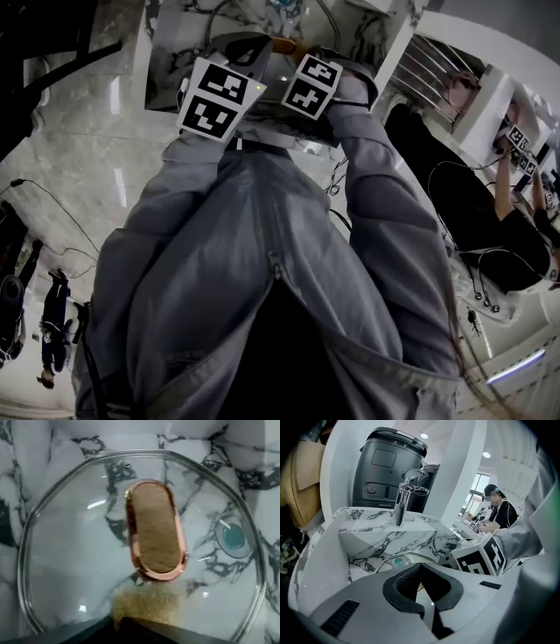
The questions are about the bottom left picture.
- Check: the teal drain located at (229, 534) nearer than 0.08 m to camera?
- No.
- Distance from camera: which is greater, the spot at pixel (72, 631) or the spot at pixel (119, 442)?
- The spot at pixel (119, 442).
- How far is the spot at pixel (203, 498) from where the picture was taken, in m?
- 0.191 m.
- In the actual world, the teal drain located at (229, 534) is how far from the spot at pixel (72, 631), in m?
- 0.198 m.
